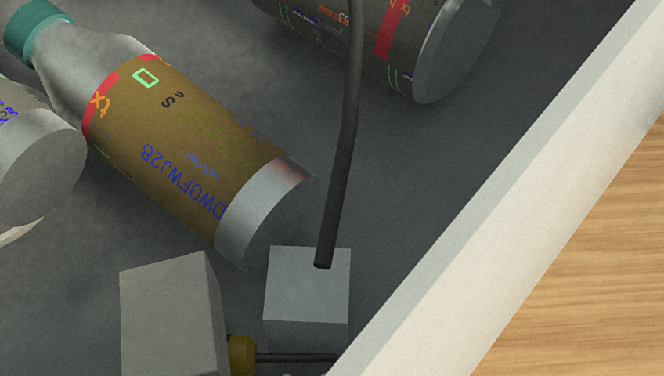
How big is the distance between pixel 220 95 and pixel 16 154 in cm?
12.9

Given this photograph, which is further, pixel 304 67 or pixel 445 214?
pixel 304 67

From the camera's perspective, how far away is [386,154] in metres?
0.40

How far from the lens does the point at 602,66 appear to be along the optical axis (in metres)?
0.20

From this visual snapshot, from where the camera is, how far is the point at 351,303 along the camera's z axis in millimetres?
352

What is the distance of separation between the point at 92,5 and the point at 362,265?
0.22 meters

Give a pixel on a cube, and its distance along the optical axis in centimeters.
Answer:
(306, 301), 31.8 centimeters

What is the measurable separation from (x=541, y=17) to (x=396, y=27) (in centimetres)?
11.9

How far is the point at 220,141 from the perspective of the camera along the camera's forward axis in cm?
33.0

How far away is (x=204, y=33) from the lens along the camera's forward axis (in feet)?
1.44

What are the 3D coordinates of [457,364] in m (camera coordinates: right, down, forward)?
(0.043, 0.061, 0.283)

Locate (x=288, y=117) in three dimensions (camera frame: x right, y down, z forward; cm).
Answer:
(-2.2, -3.5, 40.8)

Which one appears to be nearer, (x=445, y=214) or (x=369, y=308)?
(x=369, y=308)

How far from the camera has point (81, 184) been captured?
1.270 feet

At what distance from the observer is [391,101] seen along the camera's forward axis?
0.41 meters

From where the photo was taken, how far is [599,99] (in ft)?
0.73

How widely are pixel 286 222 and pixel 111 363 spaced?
92mm

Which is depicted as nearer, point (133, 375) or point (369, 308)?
point (133, 375)
